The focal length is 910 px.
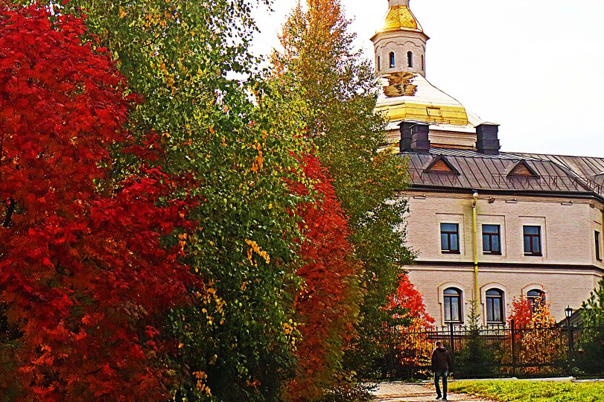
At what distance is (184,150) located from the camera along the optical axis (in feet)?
31.2

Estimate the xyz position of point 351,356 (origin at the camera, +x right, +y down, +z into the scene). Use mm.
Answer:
(1089, 3386, 19867)

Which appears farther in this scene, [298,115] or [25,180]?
[298,115]

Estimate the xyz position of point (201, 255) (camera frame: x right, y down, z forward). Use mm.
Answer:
(-1044, 570, 9545)

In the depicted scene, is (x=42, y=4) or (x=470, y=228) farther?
(x=470, y=228)

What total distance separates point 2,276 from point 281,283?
4552mm

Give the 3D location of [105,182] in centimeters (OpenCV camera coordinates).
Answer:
(-184, -17, 864)

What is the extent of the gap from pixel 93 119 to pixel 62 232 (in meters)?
0.97

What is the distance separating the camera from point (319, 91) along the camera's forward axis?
21304 millimetres

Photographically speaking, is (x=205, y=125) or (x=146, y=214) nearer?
(x=146, y=214)

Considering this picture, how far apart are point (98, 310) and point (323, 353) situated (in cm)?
784

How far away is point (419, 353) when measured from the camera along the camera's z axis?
30.7 m

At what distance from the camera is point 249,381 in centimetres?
1179

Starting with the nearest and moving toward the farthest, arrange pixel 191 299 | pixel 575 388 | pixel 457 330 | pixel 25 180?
pixel 25 180, pixel 191 299, pixel 575 388, pixel 457 330

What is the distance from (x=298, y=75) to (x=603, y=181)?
31.1 m

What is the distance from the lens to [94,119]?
7.52 metres

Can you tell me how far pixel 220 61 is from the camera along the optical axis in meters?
10.5

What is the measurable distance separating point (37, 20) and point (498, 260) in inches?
1450

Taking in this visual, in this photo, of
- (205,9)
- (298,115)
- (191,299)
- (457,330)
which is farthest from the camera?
(457,330)

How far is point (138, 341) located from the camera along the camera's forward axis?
8415mm

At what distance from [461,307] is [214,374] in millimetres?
31336

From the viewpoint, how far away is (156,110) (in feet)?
31.3

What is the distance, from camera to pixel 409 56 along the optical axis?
65.4m
